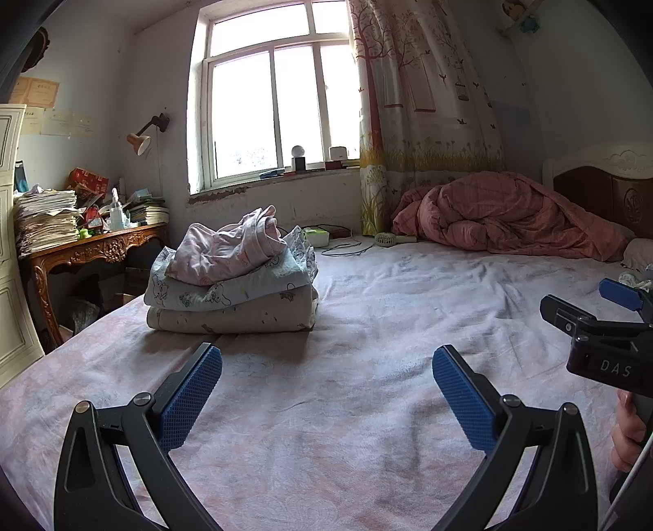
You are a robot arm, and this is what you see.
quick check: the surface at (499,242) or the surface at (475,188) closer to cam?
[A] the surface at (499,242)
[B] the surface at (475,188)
[A]
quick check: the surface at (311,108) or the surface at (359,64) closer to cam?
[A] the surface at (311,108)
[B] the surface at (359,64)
[B]
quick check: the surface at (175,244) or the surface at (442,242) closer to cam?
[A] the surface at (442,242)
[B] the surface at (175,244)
[A]
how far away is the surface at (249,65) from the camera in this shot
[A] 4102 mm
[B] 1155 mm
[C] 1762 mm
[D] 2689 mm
[B]
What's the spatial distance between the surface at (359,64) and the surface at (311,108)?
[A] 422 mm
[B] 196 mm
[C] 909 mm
[A]
